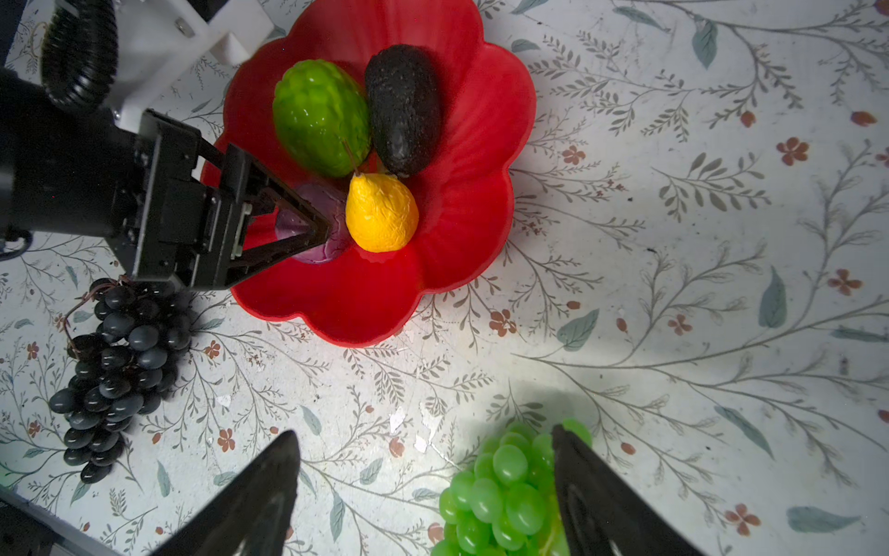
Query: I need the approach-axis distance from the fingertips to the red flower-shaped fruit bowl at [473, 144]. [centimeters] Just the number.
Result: 19.0
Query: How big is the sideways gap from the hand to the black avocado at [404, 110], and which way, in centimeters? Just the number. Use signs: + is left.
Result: 1.4
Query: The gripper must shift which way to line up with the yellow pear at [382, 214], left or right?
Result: left
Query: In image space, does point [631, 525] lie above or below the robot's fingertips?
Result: below
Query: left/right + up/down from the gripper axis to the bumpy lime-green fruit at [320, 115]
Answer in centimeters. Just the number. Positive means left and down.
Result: [7.1, -8.1]
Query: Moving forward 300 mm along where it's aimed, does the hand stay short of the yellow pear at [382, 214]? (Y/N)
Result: N
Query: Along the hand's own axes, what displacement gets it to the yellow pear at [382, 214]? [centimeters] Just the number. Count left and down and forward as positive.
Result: [2.8, -2.6, 13.8]
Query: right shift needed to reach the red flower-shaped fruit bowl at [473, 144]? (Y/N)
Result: Y
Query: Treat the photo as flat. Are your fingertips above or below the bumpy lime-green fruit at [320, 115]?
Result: below
